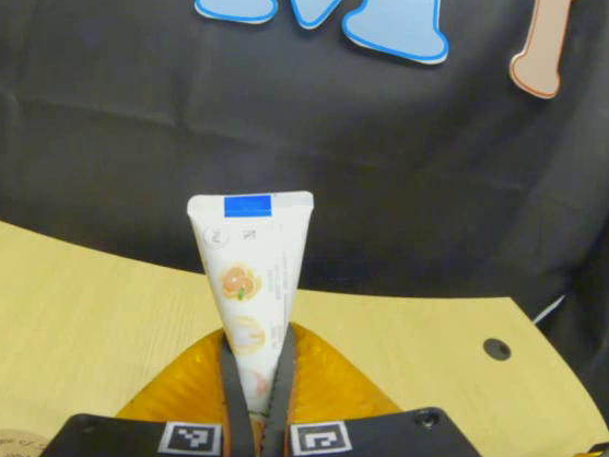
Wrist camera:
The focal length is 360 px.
What is the true 3D distance from the point at [136, 358] to the white toothpaste tube located at [249, 261]?
Estimated: 33.7 cm.
What is the true 3D distance from the point at [23, 295] to the point at [79, 115]?
Estimated: 36.1 cm.
What is the true 3D distance from the point at [61, 148] to the point at [27, 140]?
Estimated: 8.2 cm.
